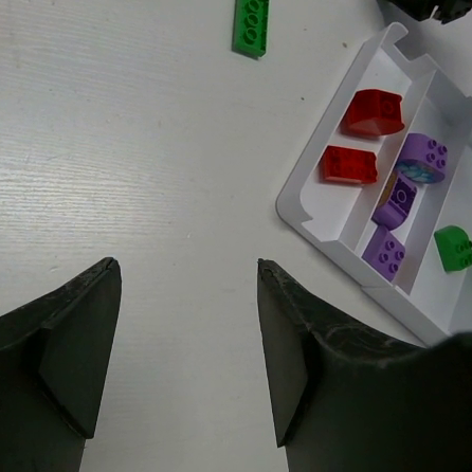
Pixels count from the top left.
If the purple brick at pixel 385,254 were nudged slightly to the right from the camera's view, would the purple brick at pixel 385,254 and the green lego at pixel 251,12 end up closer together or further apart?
Further apart

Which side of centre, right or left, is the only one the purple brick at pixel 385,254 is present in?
Right

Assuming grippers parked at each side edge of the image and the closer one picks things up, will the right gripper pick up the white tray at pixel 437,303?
Yes

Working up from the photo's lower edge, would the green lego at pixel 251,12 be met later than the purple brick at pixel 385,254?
Yes

